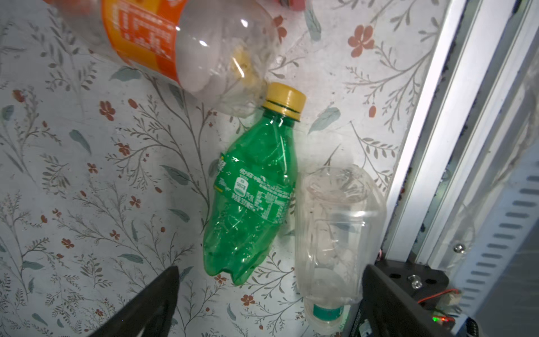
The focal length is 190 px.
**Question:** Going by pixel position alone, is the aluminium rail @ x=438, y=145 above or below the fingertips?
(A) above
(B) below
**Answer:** (A)

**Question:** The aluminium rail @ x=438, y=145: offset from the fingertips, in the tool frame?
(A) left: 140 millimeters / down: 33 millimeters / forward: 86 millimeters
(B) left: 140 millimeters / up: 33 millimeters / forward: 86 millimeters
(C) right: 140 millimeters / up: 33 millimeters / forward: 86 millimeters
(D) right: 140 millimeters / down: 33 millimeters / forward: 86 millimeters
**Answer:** (C)

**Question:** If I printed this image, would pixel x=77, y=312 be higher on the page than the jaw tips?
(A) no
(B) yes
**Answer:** (A)

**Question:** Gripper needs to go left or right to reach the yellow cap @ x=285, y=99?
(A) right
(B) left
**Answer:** (A)

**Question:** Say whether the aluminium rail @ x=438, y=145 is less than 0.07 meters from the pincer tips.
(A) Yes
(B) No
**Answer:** (B)

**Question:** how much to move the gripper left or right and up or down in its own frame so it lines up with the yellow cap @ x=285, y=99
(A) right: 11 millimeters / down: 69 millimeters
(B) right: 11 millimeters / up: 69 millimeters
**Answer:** (B)

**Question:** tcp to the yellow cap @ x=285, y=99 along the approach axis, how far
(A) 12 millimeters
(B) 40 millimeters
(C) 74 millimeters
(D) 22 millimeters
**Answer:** (C)

